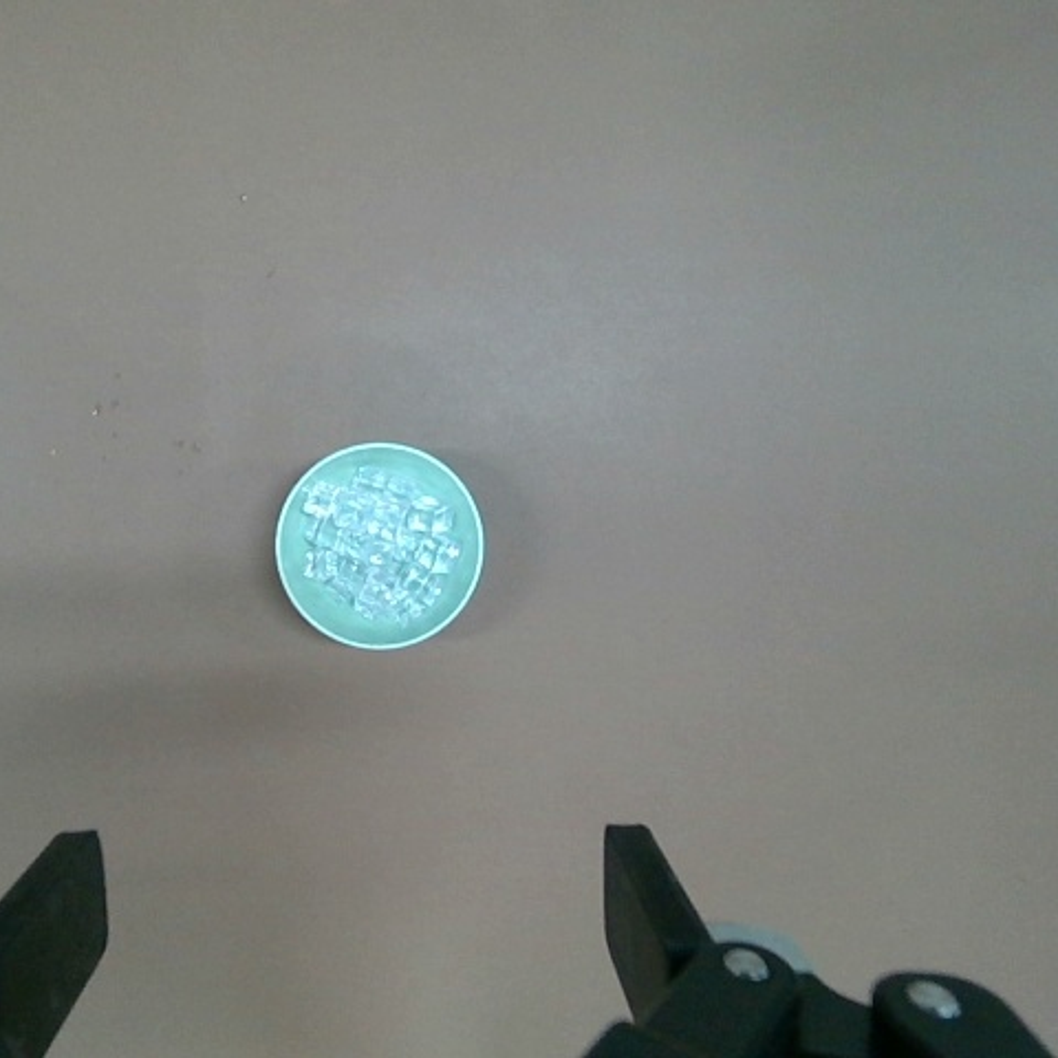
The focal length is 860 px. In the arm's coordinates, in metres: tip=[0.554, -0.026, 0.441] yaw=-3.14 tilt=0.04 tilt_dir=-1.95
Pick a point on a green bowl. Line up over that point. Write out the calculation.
Green bowl: pixel (329, 616)
Where the gripper would land: (379, 573)
Gap right in the picture ≈ -0.034 m
Gap up in the picture ≈ -0.028 m
Picture right, in the arm's axes = (cos(yaw), sin(yaw)) = (cos(-3.14), sin(-3.14)) = (-1.000, -0.002)
Picture up, in the arm's axes = (-sin(yaw), cos(yaw)) = (0.002, -1.000)
Move = gap right · picture right + gap up · picture up = -0.034 · (-1.000, -0.002) + (-0.028) · (0.002, -1.000) = (0.034, 0.028) m
Goal = tip + move = (0.554, -0.026) + (0.034, 0.028) = (0.588, 0.002) m
Length of the move = √(0.034² + 0.028²) = 0.044 m
Lined up to begin with (within 0.02 m)? 0.044 ≥ 0.02, so no
